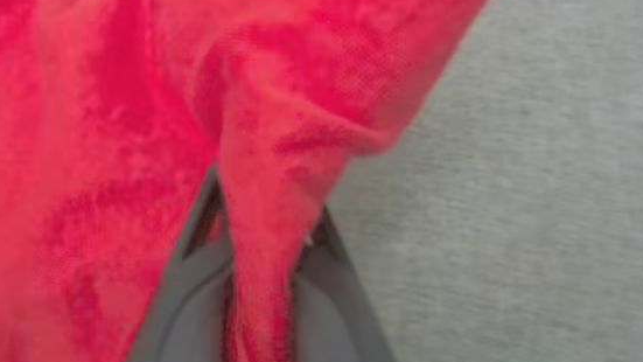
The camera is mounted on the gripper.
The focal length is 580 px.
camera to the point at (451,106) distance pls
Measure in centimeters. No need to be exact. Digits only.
20

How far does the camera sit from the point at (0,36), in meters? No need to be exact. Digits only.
0.15

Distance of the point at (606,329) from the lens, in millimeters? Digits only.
178

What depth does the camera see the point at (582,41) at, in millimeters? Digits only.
207

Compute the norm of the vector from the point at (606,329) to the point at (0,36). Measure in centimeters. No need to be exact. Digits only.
20

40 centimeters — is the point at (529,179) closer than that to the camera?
yes

